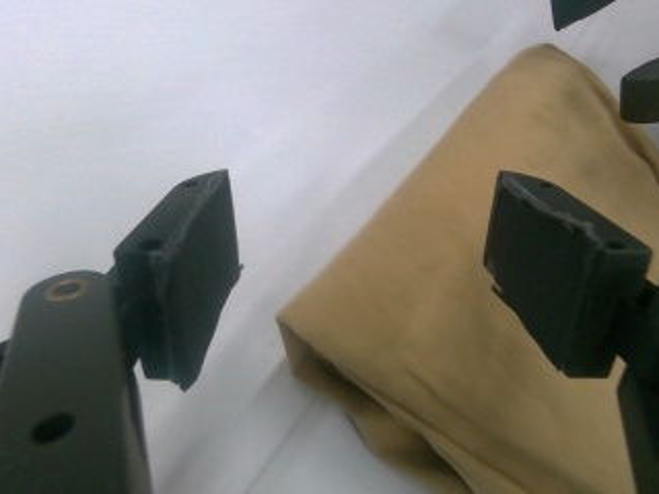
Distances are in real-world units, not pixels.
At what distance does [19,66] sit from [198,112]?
70mm

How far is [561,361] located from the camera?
0.08 meters

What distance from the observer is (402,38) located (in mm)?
220

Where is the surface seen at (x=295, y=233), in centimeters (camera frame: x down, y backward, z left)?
(-0.5, -16.6, 1.3)

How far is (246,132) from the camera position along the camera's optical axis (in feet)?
0.59

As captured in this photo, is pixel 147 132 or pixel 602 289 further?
pixel 147 132

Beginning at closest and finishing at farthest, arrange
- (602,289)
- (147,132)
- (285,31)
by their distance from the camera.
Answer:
(602,289), (147,132), (285,31)

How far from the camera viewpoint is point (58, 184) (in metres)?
0.15

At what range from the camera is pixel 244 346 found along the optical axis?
0.14 m

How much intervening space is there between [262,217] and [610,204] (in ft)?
0.45

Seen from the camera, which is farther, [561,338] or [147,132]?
[147,132]

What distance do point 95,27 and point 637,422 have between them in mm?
222

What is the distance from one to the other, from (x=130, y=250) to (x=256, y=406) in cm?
8.0

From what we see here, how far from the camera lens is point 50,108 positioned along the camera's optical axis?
0.545 ft

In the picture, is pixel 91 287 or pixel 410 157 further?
pixel 410 157

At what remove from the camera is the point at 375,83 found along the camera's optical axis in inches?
7.99

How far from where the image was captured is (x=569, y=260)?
0.08m

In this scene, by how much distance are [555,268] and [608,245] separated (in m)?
0.01

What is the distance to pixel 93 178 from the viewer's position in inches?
6.23

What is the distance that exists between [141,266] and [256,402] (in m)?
0.08

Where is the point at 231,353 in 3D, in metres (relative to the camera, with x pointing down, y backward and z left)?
(0.034, -0.143, 0.031)

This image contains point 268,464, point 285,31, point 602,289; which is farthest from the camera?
point 285,31

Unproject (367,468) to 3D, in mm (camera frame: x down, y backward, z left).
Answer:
(68, -137, -12)
